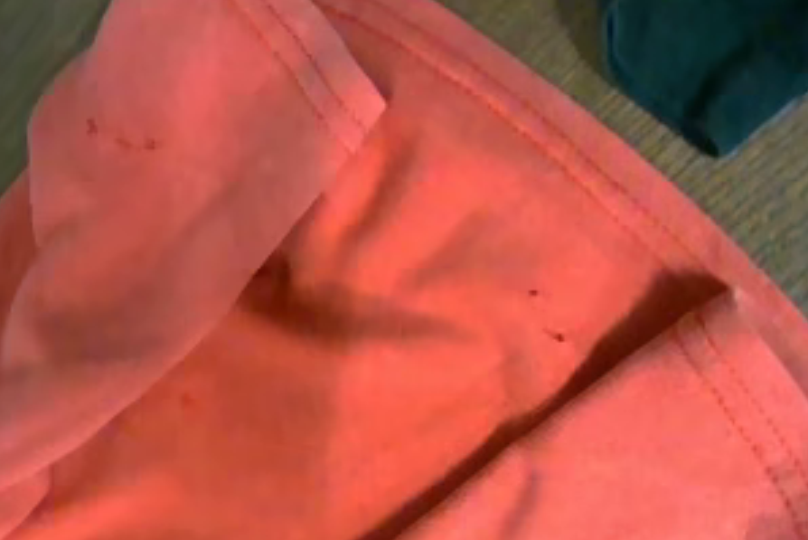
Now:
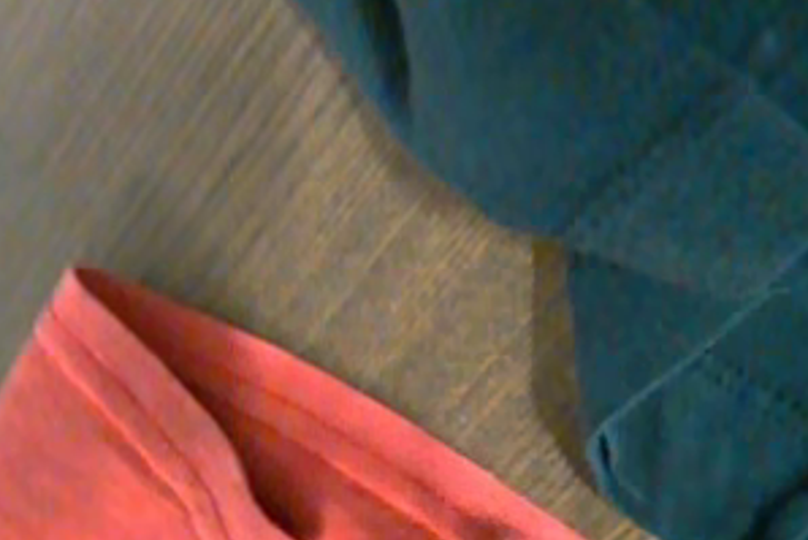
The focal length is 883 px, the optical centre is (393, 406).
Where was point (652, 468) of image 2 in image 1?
[638, 45]
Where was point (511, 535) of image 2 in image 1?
[532, 99]
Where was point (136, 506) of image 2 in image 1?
[249, 65]
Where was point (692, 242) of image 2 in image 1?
out of view
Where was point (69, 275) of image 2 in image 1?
out of view
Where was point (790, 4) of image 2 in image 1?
out of view
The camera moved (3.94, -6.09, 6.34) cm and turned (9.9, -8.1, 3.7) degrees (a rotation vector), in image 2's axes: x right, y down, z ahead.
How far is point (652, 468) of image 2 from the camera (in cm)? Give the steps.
Match in image 1: (638, 45)
Lens distortion: small
Corrected for the turn = (638, 45) rotated by (-9.9, 8.1, -3.7) degrees = (742, 182)
Shift in y = 182 - 468 = -286 px
Pixels from centre = 182 - 406 = -224 px
Depth = (focal length * move down - pixels from centre * move ahead) / shift = (883 * (-6.09) - (-224) * 6.34) / (-286) = (-5377.47 - (-1420.16)) / (-286) = -3957.31 / (-286) = 13.8 cm
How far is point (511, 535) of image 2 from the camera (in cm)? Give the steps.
Match in image 1: (532, 99)
Lens distortion: small
Corrected for the turn = (532, 99) rotated by (-9.9, 8.1, -3.7) degrees = (639, 243)
Shift in y = 243 - 535 = -292 px
Pixels from centre = 243 - 406 = -163 px
Depth = (focal length * move down - pixels from centre * move ahead) / shift = (883 * (-6.09) - (-163) * 6.34) / (-292) = (-5377.47 - (-1033.42)) / (-292) = -4344.05 / (-292) = 14.9 cm
